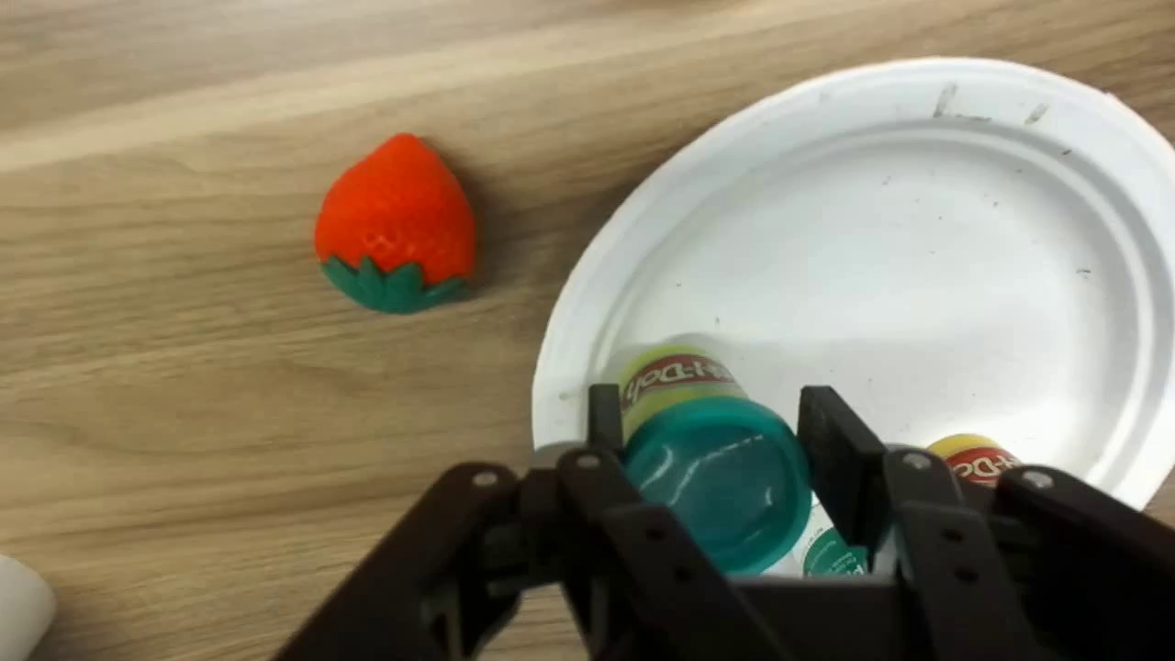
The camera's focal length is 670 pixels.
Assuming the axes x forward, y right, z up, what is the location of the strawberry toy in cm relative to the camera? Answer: [16.8, -4.9, 2.6]
